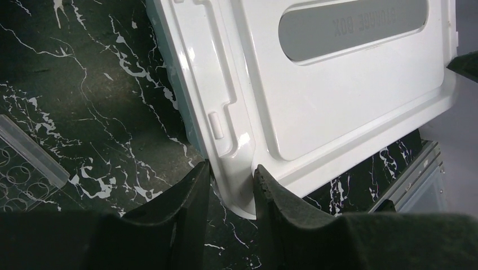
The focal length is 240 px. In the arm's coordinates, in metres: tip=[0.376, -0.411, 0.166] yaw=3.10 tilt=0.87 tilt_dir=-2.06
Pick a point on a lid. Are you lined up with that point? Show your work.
Lid: at (314, 77)
Where the gripper would land if it went straight down: (230, 166)
Gap right in the image ≈ 0.060 m
Gap up in the image ≈ 0.057 m
Image right, in the arm's axes = (cos(yaw), sin(yaw)) = (cos(3.10), sin(3.10)) = (-0.999, 0.042)
Image up, in the arm's axes = (-sin(yaw), cos(yaw)) = (-0.042, -0.999)
Move = gap right × image right + gap up × image up = 0.060 × (-0.999, 0.042) + 0.057 × (-0.042, -0.999) = (-0.062, -0.054) m
Goal = tip + move = (0.376, -0.411) + (-0.062, -0.054) = (0.314, -0.465) m
Distance to move = √((-0.062)² + (-0.054)²) = 0.082 m
Lined up (within 0.02 m)? 0.082 ≥ 0.02, so no
